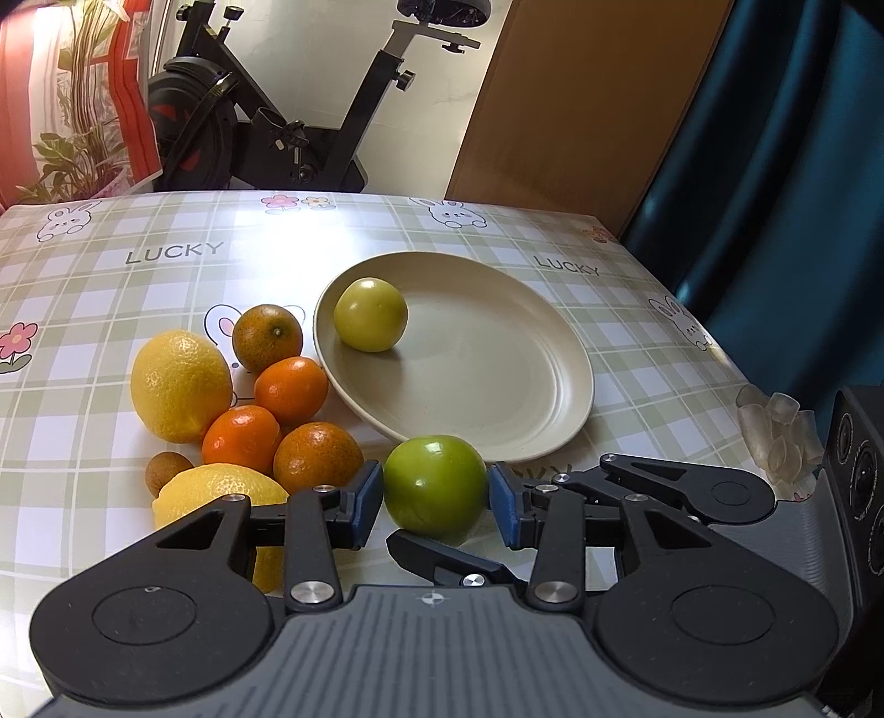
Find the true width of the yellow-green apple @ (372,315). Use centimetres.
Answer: 4.5 centimetres
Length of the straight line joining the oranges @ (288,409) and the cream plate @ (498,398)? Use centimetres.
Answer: Roughly 13.4 centimetres.
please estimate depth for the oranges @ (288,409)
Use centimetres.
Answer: 20.1 centimetres or so.
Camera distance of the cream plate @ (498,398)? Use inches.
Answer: Around 10.6 inches.
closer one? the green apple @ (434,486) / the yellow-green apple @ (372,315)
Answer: The green apple is closer.
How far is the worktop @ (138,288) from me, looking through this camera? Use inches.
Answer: Somewhere near 10.0 inches.
